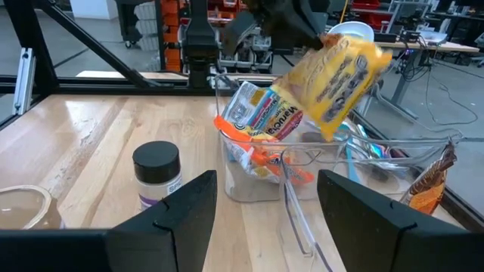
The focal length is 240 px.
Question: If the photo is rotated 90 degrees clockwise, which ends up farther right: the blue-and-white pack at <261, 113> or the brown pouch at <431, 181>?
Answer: the blue-and-white pack

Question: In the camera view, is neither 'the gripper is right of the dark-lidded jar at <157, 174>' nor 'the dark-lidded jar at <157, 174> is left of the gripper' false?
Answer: yes

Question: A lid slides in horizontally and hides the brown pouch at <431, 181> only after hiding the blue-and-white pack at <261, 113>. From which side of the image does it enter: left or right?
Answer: left

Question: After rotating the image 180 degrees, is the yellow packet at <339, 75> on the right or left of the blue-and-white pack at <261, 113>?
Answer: left

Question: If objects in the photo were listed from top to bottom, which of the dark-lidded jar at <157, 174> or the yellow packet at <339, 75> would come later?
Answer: the dark-lidded jar

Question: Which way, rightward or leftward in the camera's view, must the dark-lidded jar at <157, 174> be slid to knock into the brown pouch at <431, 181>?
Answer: rightward

